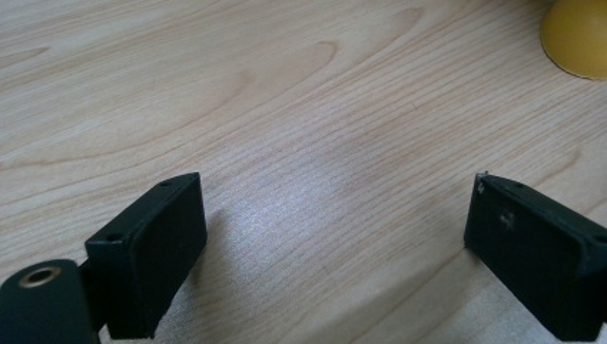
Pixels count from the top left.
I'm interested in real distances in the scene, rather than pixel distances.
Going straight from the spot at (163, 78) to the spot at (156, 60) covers 1.2 cm.
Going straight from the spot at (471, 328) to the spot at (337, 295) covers 3.8 cm.
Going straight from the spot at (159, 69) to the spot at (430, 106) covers 11.5 cm.
